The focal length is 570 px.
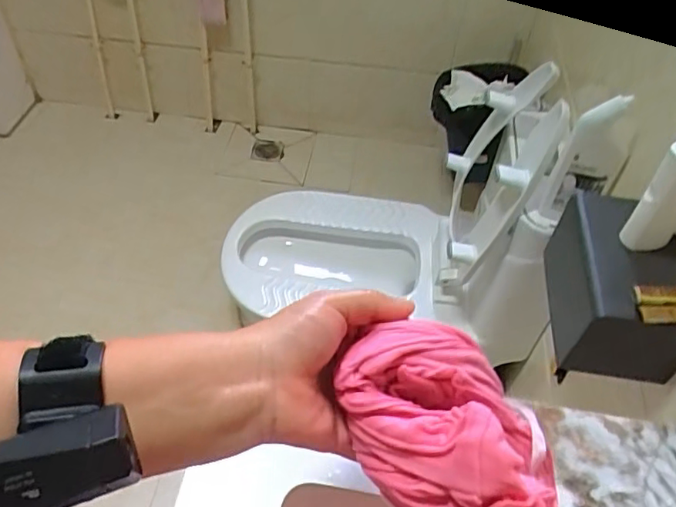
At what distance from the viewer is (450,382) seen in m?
0.302

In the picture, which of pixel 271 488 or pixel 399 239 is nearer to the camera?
pixel 271 488

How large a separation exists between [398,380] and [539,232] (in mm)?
762

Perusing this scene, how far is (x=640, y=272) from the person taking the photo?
0.665 meters

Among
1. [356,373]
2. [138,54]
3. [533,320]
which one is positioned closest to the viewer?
[356,373]

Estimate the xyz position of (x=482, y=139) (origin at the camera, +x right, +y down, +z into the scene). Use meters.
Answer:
(0.275, -0.218, 1.110)

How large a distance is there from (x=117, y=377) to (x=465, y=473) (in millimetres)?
166

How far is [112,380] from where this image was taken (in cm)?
26.1

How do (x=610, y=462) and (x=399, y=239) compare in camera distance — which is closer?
(x=610, y=462)

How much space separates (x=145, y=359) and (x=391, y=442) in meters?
0.127

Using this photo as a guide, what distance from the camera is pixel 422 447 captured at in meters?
0.272

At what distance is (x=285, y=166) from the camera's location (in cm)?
190.3

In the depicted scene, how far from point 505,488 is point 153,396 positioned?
0.533 ft

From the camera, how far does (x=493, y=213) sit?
100.1 cm

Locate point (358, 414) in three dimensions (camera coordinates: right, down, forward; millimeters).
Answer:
(11, 84, 300)

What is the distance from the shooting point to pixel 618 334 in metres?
0.650

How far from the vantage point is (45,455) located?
0.209 meters

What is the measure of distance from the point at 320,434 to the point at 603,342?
0.486 meters

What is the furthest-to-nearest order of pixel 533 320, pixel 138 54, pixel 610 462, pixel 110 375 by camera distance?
pixel 138 54 > pixel 533 320 > pixel 610 462 > pixel 110 375

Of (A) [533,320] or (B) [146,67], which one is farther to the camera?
(B) [146,67]

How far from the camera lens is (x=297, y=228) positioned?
1.415 meters

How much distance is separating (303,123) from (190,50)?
49.9cm

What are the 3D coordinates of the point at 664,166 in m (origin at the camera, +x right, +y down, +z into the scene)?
(0.333, -0.089, 0.606)
